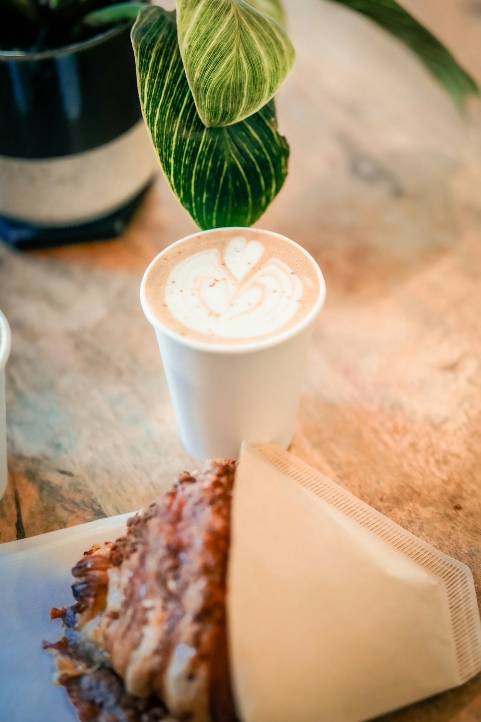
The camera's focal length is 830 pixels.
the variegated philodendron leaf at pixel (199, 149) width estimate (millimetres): 58
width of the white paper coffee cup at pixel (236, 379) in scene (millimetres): 67
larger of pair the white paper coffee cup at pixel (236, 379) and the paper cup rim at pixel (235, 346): white paper coffee cup
